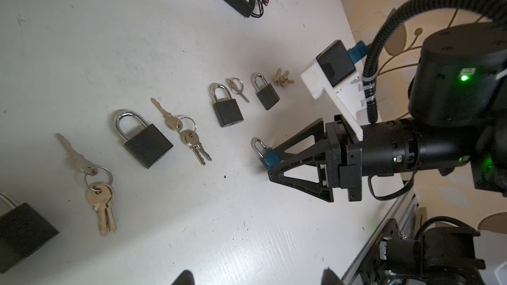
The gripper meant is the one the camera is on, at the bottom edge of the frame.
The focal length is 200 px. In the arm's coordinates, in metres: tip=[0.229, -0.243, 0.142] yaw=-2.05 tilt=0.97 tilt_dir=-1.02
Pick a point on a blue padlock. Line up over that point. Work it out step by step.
Blue padlock: at (269, 155)
Spot straight below the gripper: (177, 260)
Offset right in the image ≈ 0.102 m
Offset up in the image ≈ 0.120 m
Image right, in the arm's axes = (cos(yaw), sin(yaw)) = (cos(-2.05), sin(-2.05)) = (-0.461, -0.887)
Image up, in the arm's axes = (-sin(yaw), cos(yaw)) = (0.887, -0.461)
Move = offset right × image right + offset up × image up = 0.102 × (-0.461, -0.887) + 0.120 × (0.887, -0.461) = (0.059, -0.146) m
New position = tip + move = (0.229, -0.243) + (0.059, -0.146) = (0.288, -0.389) m
Length of the move = √(0.059² + (-0.146)²) = 0.157 m
Lined up before moving (within 0.02 m)? 0.157 ≥ 0.02, so no
